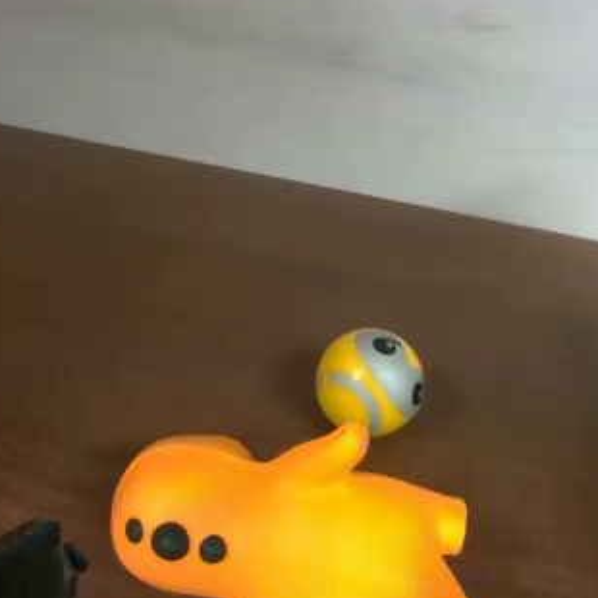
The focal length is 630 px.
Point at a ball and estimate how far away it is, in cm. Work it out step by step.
Position in the image: (369, 371)
Endpoints: (317, 381), (423, 381)
Span in pixels = 423 - 317 = 106 px
True span ~ 5.4 cm
Distance = focal length * true span / span in pixels = 630 * 5.4 / 106 = 32.1 cm
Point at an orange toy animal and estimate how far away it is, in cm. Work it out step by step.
Position in the image: (301, 539)
Endpoints: (124, 564), (464, 536)
Span in pixels = sqrt((464 - 124)**2 + (564 - 536)**2) = 341 px
True span ~ 12.4 cm
Distance = focal length * true span / span in pixels = 630 * 12.4 / 341 = 22.9 cm
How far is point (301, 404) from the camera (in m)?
0.357
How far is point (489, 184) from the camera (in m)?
0.591
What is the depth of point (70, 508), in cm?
28.1
